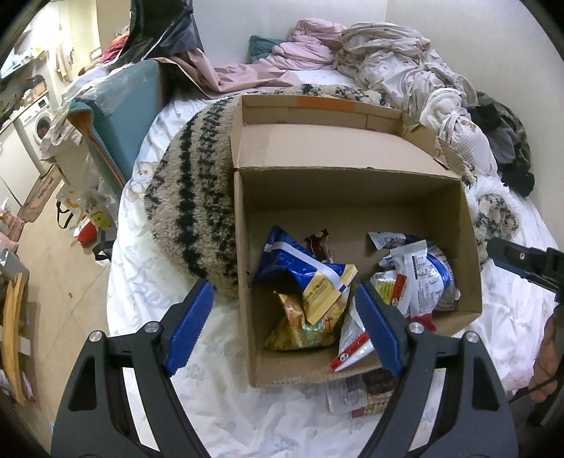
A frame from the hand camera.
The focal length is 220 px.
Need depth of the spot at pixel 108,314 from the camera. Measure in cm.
23.1

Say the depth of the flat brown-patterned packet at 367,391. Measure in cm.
18.2

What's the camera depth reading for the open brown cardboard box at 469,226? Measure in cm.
20.2

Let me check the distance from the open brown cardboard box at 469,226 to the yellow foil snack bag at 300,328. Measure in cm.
24.3

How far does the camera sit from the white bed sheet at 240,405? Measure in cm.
17.7

